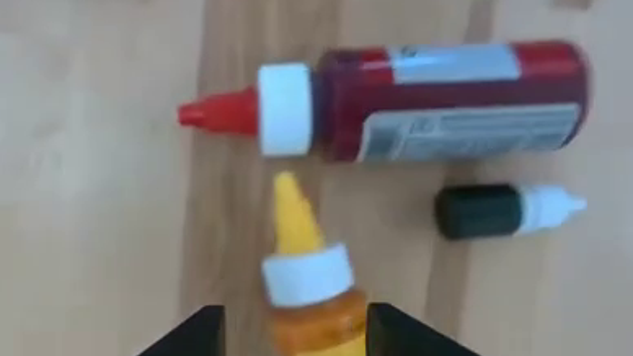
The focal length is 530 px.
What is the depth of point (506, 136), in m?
0.157
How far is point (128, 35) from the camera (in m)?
0.175
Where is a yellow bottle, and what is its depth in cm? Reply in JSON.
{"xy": [318, 314], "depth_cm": 15.9}
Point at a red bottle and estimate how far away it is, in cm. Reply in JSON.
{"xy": [485, 100], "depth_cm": 15.1}
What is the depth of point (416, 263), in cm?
19.3
